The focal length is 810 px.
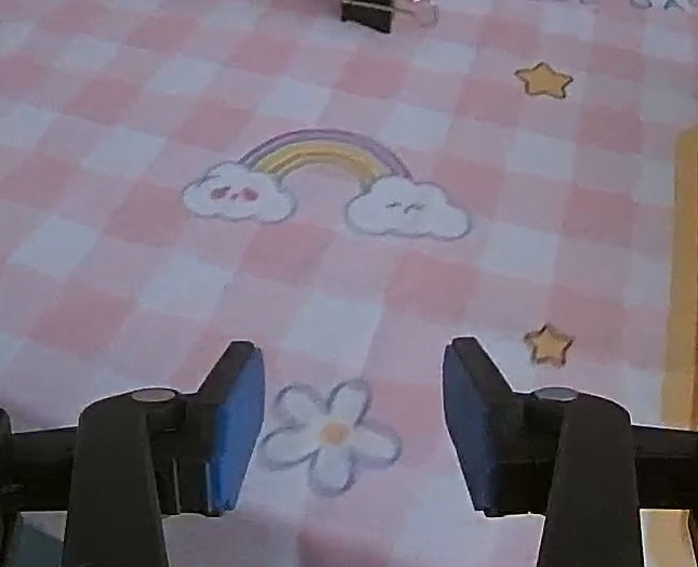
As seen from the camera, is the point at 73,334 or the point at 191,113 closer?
the point at 73,334

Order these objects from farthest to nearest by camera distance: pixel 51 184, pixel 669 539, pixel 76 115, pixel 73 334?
pixel 76 115, pixel 51 184, pixel 73 334, pixel 669 539

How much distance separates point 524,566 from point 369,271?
11.5cm

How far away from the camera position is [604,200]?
0.994ft

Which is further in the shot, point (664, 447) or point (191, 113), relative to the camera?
point (191, 113)

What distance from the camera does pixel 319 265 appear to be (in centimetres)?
28.1

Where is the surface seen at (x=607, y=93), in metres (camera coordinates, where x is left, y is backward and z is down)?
(-0.117, -0.345, -0.084)

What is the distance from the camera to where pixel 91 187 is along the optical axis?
30.0cm

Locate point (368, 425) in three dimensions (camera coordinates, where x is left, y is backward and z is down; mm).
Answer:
(-6, -242, 43)

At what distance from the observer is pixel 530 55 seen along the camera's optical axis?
0.361m

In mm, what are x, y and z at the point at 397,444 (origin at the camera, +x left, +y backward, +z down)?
(-14, -238, 48)

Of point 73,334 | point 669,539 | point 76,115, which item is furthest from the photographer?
point 76,115

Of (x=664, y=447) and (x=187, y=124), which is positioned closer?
(x=664, y=447)

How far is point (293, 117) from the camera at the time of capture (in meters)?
0.329

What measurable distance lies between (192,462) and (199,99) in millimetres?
262

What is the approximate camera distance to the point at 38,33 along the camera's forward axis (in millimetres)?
365

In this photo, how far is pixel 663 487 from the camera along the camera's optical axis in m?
0.084

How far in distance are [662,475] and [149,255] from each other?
0.225 meters

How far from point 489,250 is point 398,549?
0.116 m

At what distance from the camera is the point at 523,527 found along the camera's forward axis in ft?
0.727

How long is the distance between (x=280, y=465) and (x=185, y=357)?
0.049 m

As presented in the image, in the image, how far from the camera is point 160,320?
10.36 inches

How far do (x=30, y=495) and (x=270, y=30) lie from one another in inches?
12.41
